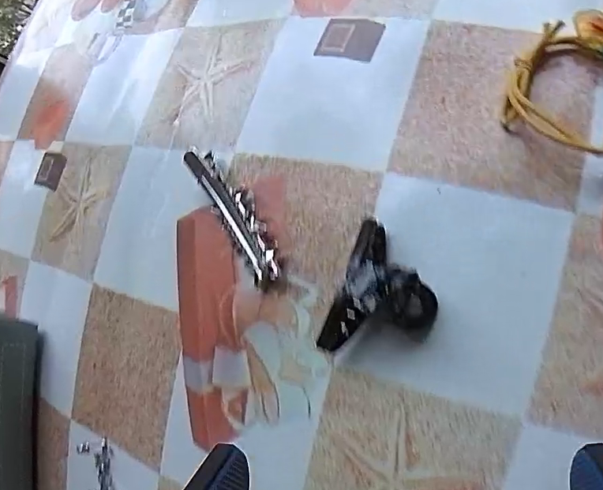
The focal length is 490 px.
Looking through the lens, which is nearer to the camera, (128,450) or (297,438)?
(297,438)

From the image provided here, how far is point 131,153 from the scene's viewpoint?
0.223 m

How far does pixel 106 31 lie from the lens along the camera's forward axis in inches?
10.27

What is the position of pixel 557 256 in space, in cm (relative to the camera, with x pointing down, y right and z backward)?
(0.2, 7.7, -13.2)

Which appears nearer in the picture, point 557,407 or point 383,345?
point 557,407

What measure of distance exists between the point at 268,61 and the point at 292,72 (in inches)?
0.59

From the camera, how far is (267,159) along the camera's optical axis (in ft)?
0.610

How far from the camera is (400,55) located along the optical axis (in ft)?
0.563

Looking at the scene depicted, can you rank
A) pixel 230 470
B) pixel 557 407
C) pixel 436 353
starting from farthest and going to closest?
1. pixel 436 353
2. pixel 557 407
3. pixel 230 470

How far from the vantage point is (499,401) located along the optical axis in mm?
131

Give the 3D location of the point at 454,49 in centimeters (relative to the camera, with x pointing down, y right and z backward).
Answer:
(-7.4, 5.2, -16.3)

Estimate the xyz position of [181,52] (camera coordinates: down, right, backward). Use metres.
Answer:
(-0.096, -0.063, -0.225)

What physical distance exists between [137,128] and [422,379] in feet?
0.577

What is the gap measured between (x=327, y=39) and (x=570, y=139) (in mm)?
107

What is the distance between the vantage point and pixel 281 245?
0.574 ft

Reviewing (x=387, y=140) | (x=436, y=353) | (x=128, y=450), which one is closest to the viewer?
(x=436, y=353)

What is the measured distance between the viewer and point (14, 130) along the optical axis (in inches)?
11.20

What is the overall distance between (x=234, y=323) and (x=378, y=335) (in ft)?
0.182

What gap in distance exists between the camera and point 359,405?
0.150 metres

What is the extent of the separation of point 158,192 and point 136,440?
0.106 metres

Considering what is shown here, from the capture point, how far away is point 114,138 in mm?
232

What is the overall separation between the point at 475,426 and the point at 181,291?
0.122 m
